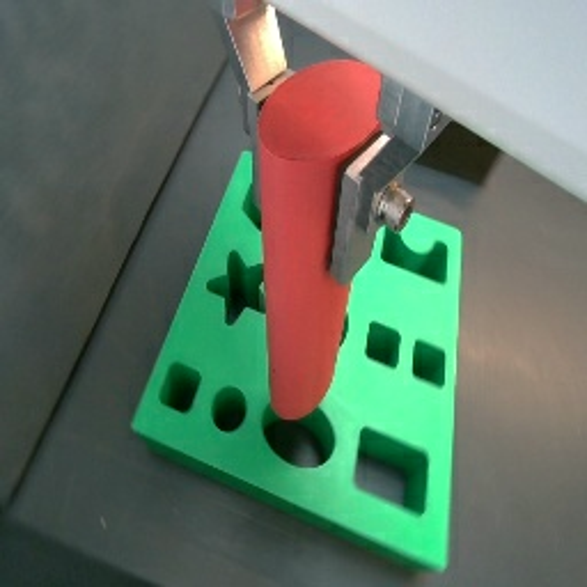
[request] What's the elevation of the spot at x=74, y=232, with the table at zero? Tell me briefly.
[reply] Relative to the table, the height of the spot at x=74, y=232 is 4.6 cm.
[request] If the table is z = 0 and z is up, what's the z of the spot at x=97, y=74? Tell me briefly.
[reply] The spot at x=97, y=74 is 8.3 cm above the table.
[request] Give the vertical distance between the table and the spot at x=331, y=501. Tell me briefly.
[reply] Relative to the table, the height of the spot at x=331, y=501 is 5.0 cm.
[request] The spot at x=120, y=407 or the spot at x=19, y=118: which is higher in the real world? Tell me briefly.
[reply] The one that's higher is the spot at x=19, y=118.
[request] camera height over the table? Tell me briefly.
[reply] The lens's height over the table is 31.6 cm.
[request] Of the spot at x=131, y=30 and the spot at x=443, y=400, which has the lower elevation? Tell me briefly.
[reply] The one that's lower is the spot at x=443, y=400.
